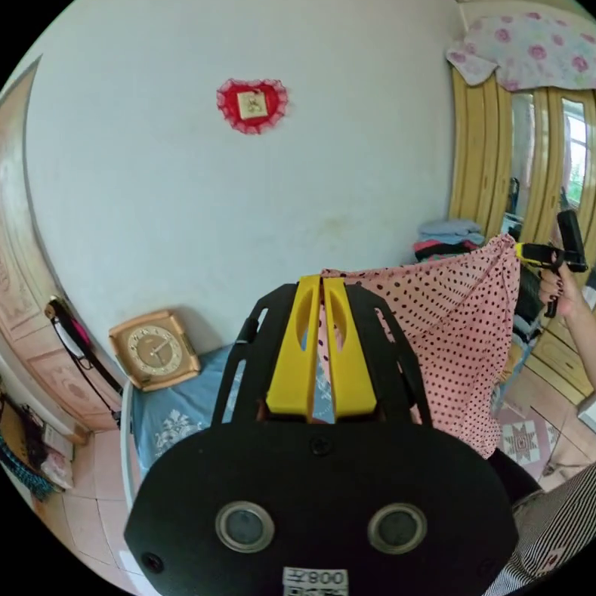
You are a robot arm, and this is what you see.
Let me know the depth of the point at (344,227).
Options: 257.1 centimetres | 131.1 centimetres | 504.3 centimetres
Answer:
131.1 centimetres
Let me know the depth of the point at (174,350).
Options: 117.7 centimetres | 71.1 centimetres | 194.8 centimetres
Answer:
117.7 centimetres
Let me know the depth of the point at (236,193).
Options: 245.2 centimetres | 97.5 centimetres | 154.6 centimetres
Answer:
97.5 centimetres
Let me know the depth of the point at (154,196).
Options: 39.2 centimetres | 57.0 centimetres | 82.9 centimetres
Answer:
82.9 centimetres
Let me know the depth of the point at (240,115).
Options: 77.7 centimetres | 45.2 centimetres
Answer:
77.7 centimetres
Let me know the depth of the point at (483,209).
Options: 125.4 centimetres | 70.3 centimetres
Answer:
125.4 centimetres
